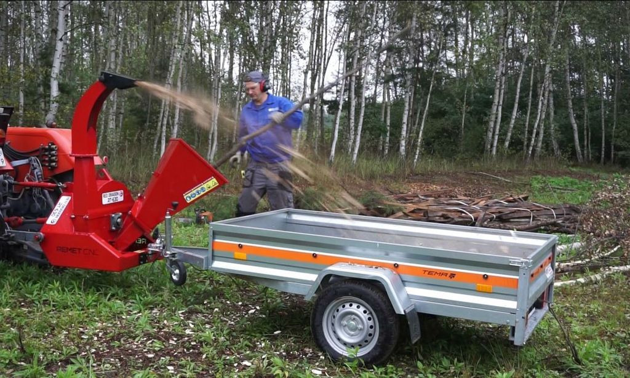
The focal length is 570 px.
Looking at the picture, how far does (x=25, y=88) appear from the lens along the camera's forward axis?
1279cm

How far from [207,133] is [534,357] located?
17.1 metres

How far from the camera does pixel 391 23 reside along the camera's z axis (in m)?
20.2

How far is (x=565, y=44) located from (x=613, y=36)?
196 inches

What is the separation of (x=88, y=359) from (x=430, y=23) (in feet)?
61.6

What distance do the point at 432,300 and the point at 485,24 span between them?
72.1 ft

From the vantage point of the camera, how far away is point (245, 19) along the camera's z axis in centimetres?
1889

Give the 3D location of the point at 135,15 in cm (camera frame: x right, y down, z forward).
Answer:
(-679, -657, 2153)

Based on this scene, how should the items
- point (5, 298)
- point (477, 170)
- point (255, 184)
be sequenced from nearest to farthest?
point (5, 298) → point (255, 184) → point (477, 170)

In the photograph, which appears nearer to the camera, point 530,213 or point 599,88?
point 530,213

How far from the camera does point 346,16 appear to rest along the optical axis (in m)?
21.8

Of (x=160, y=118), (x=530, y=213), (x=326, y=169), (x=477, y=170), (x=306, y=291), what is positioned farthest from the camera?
(x=477, y=170)

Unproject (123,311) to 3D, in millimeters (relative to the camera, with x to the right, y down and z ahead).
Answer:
(-1601, 1028, 4754)

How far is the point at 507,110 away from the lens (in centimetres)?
2697

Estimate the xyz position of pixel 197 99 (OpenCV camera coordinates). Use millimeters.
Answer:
(-1143, -871, 5520)

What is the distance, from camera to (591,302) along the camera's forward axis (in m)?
5.47

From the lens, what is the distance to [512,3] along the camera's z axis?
70.0 feet

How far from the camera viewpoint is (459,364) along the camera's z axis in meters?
3.88

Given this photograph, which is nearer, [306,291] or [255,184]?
[306,291]

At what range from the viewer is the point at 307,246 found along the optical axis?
399 centimetres

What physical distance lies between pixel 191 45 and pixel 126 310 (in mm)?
11502

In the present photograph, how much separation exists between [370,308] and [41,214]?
3.45 metres
